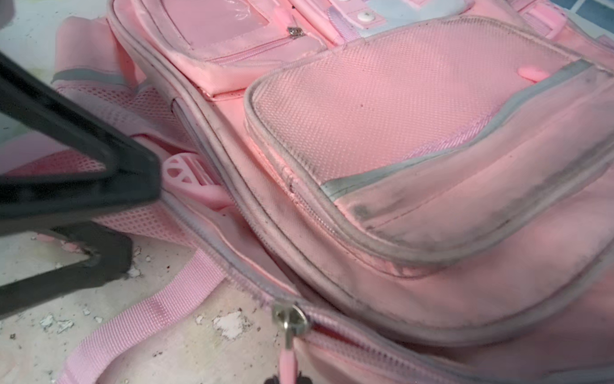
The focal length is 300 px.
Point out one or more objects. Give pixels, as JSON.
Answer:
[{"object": "metal slider", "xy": [289, 316]}]

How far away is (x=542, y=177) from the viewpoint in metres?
0.165

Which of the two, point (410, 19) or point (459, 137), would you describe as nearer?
point (459, 137)

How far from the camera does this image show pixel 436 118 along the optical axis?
0.589 ft

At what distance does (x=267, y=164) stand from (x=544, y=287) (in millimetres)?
141

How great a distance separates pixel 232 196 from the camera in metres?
0.143

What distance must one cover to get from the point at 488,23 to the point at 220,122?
21.4cm

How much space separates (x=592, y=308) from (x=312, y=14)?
0.236 metres

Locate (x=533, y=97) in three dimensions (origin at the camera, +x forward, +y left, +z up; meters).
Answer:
(0.197, -0.134, 0.051)

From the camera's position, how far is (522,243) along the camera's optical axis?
156 mm

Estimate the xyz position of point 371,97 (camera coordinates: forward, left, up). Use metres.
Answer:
(0.180, -0.036, 0.049)

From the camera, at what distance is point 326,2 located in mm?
247

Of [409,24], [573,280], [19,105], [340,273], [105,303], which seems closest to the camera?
[19,105]

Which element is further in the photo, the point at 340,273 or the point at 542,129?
the point at 542,129

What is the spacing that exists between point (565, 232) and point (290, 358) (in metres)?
0.153

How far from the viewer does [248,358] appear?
0.170 metres

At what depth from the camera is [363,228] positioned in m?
0.134

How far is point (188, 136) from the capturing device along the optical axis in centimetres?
16.7
